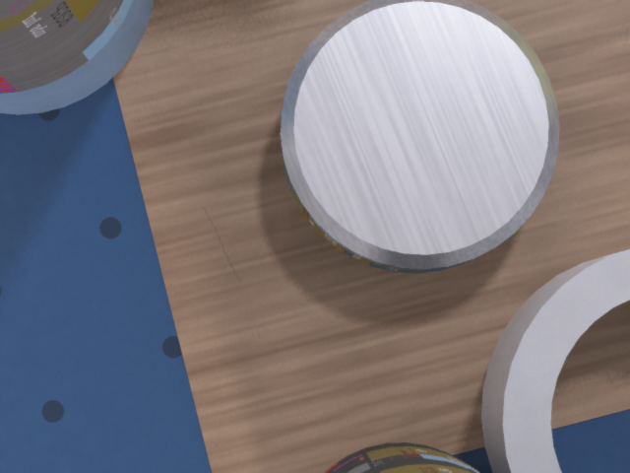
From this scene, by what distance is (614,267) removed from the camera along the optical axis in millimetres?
430

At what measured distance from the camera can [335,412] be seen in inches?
18.64

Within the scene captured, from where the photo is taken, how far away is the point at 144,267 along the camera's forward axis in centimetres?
47.7

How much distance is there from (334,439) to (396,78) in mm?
117

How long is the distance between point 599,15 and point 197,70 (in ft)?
0.436

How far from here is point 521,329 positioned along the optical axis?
1.442 feet

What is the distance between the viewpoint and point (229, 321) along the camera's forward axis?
1.558ft

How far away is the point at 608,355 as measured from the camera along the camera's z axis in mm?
476

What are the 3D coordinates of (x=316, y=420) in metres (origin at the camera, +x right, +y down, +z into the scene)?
(0.000, 0.059, 0.473)

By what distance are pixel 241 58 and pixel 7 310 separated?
0.111 meters

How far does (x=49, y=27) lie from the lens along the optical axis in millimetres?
385

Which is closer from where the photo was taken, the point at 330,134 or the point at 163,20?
the point at 330,134

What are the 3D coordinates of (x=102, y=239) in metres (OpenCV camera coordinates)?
(-0.068, 0.001, 0.477)

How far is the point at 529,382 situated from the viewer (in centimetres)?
42.7

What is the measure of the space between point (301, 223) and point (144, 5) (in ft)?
0.280
